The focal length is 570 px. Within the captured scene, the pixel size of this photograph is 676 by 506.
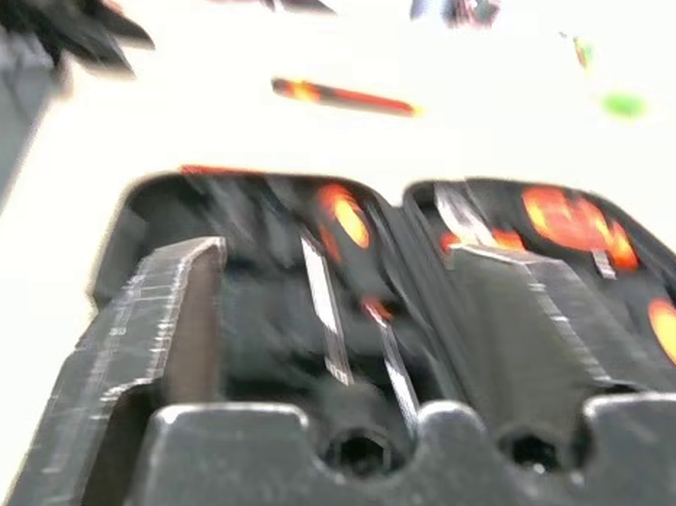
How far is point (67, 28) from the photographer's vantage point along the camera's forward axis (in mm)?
395

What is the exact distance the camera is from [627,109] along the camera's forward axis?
539 millimetres

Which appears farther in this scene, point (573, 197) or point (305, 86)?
point (305, 86)

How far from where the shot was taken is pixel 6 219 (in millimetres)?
278

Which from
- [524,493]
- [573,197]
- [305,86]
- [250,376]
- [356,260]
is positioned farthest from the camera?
[305,86]

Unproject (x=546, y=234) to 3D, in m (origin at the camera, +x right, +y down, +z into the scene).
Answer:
(0.108, -0.010, 0.303)

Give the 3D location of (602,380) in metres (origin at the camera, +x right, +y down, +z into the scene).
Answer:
(0.032, 0.016, 0.072)

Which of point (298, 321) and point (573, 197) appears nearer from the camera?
point (298, 321)

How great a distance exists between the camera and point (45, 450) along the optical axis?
68 mm

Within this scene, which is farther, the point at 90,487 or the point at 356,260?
the point at 356,260

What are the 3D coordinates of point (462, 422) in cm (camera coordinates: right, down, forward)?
(1.3, 1.8, 6.2)

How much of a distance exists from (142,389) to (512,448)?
0.046 meters

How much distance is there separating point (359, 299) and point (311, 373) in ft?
0.151

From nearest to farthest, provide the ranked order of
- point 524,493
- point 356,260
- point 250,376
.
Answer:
point 524,493, point 250,376, point 356,260

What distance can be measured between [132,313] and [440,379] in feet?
0.553

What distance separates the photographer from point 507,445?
0.072m

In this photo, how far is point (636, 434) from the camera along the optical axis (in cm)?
6.3

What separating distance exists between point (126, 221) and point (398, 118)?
265 millimetres

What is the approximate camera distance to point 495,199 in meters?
0.327

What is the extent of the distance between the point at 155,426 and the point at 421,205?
26.3 cm

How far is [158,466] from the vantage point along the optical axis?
0.180 feet

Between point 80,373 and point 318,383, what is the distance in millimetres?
148

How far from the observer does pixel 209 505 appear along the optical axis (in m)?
0.052
